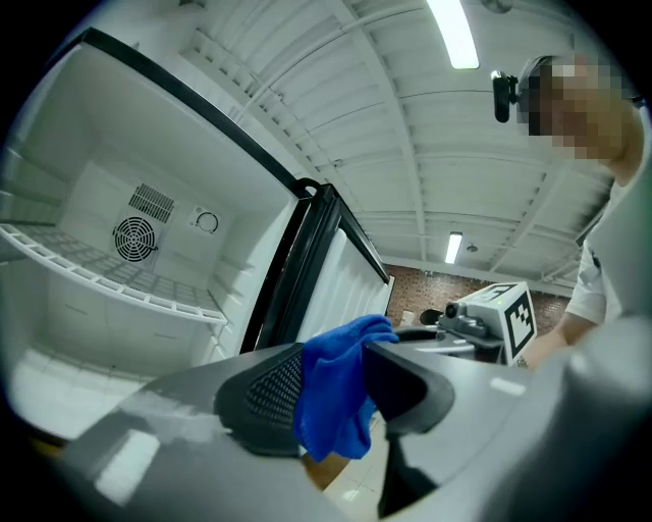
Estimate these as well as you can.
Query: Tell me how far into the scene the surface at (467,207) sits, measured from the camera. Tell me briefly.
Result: Looking through the camera, the surface at (467,207) is about 175.8 cm away.
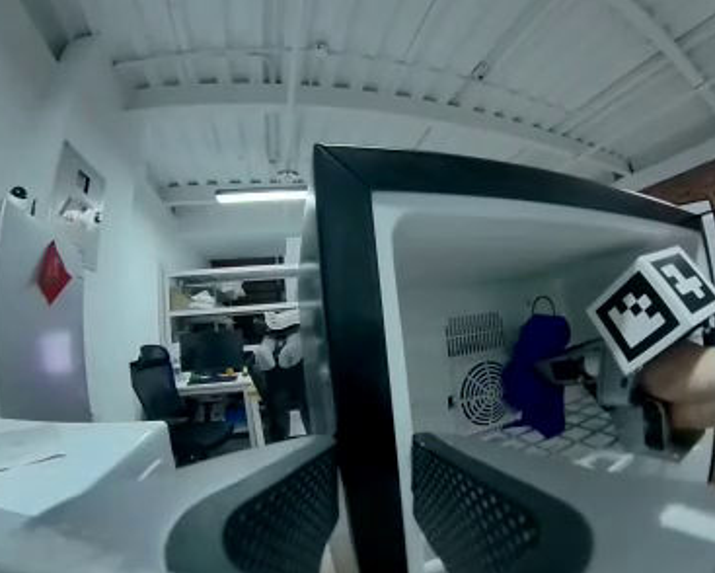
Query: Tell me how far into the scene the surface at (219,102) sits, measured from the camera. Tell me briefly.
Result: Looking through the camera, the surface at (219,102) is about 180.5 cm away.
